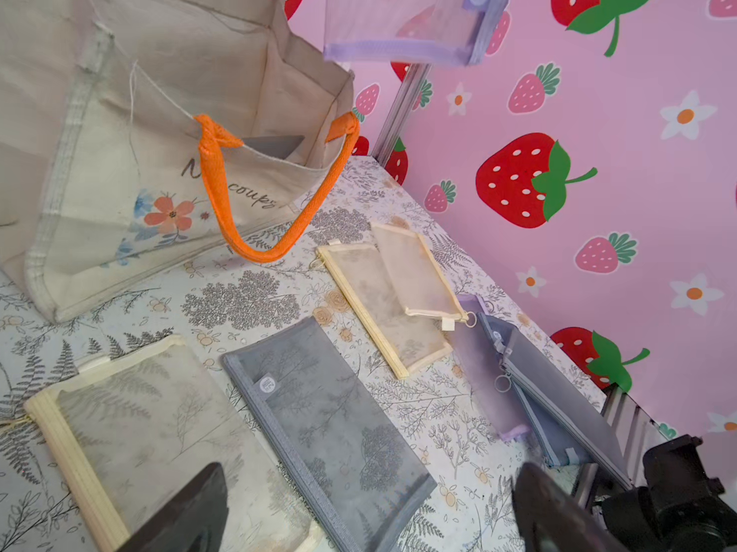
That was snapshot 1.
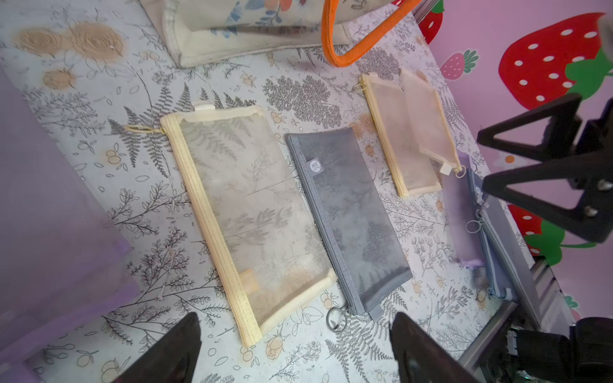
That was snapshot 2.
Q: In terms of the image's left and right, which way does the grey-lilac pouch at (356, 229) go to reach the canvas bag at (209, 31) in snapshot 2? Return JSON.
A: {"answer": "left"}
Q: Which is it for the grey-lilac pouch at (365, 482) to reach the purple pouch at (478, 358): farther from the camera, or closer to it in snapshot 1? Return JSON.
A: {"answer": "farther"}
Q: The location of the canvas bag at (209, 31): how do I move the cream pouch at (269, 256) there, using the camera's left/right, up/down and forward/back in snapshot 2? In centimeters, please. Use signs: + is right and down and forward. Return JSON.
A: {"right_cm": -7.8, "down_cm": -25.3, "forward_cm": 3.2}
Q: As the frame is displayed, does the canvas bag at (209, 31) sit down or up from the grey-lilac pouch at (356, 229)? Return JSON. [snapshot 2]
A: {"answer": "up"}
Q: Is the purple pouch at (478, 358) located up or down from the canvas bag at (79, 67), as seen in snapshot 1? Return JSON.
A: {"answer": "down"}
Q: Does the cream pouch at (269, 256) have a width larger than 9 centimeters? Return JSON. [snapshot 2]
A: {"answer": true}
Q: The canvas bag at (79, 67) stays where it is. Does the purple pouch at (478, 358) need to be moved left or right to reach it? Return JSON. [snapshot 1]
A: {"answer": "left"}
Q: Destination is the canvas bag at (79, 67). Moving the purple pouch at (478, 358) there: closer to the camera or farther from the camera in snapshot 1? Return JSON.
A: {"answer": "closer"}
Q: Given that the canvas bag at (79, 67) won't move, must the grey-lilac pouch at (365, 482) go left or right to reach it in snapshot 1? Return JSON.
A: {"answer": "left"}
